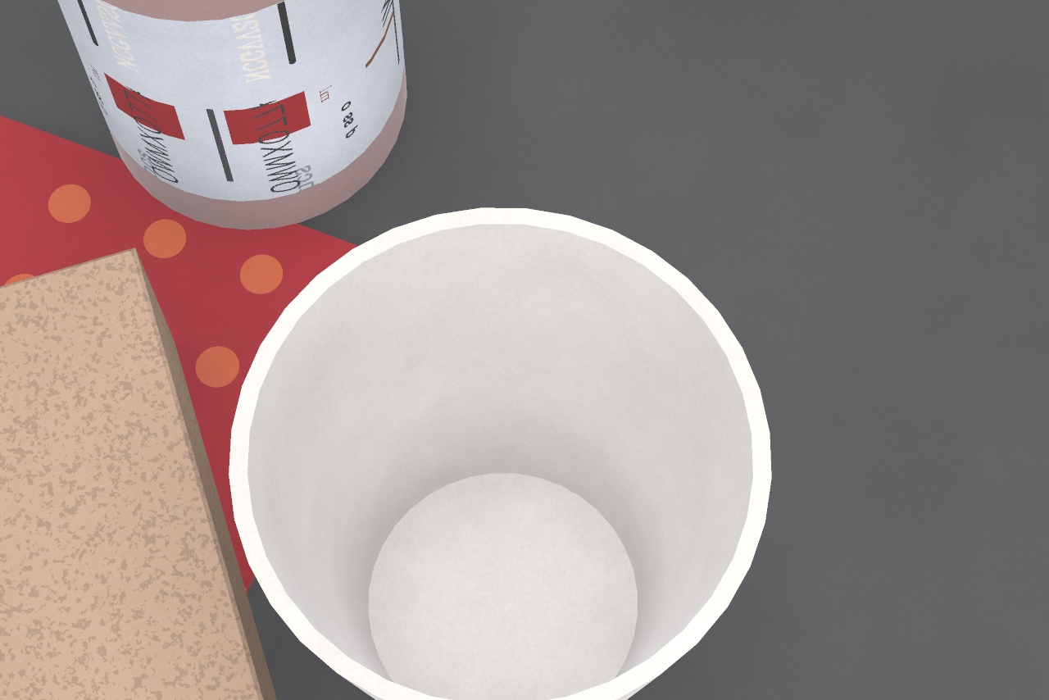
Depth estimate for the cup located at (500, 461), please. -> Around 43.2 cm.
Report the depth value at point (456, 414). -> Approximately 41.0 cm.
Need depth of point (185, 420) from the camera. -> I'd estimate 39.4 cm.
